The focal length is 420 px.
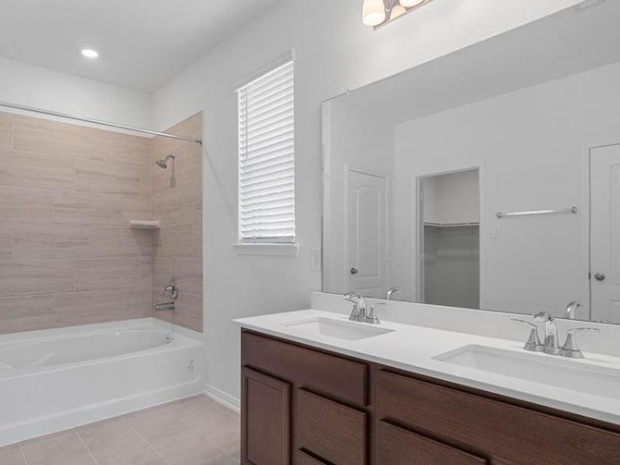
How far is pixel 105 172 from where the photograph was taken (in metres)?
3.82

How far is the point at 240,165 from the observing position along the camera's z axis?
3004 mm

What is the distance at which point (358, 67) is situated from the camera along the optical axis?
223 cm

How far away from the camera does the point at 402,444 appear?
1339 mm

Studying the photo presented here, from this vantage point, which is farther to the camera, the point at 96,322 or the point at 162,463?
the point at 96,322

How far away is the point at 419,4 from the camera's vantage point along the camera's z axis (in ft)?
6.30

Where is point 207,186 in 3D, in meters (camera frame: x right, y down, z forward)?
(-0.83, -0.37, 3.33)

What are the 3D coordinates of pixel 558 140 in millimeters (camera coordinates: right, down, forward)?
(856, -319, 1559)

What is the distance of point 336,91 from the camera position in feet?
7.68

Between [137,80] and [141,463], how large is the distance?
322cm

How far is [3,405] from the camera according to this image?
2326mm

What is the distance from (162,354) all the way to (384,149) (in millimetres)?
2199

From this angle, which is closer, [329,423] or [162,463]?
[329,423]

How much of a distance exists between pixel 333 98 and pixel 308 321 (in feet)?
3.97

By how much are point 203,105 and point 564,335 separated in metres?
2.90

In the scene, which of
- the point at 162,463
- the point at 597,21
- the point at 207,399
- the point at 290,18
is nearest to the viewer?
the point at 597,21

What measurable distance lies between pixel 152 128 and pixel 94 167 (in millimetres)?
743

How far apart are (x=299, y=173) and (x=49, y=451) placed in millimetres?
2167

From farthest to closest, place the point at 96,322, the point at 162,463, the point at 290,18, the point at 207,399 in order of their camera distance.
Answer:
the point at 96,322
the point at 207,399
the point at 290,18
the point at 162,463

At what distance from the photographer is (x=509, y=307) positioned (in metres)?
1.68

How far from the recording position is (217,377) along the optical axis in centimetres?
314

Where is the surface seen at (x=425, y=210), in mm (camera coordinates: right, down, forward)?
(506, -96, 1931)
